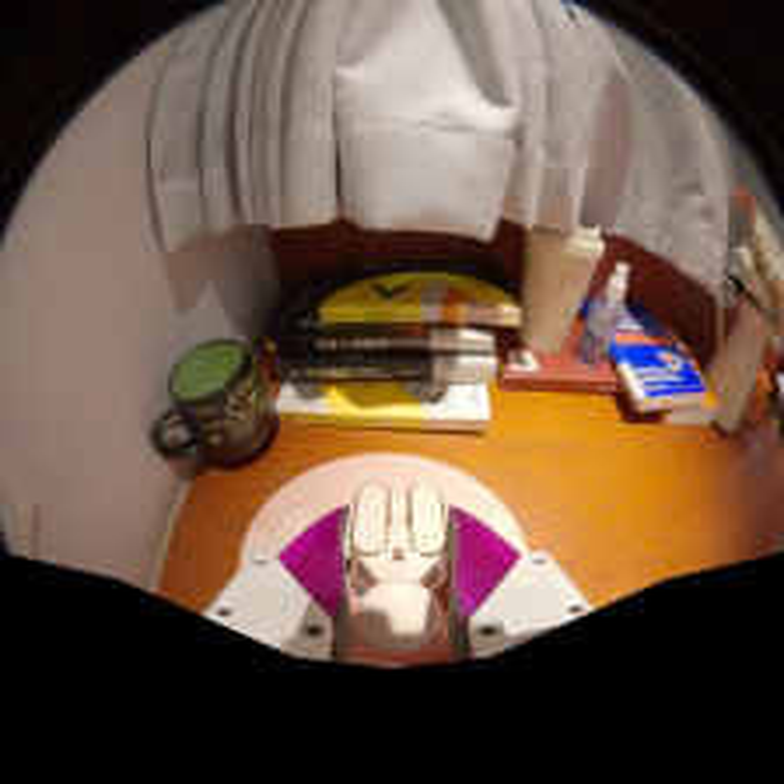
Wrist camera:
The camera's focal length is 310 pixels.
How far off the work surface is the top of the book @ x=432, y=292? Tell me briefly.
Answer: It reaches 9.5 cm.
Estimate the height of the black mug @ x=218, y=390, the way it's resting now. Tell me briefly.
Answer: Its top is 9.8 cm up.
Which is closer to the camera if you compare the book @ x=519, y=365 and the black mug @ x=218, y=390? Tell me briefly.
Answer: The black mug sits closer.
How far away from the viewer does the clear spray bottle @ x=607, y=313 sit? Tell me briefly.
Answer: 26.2 cm or so.
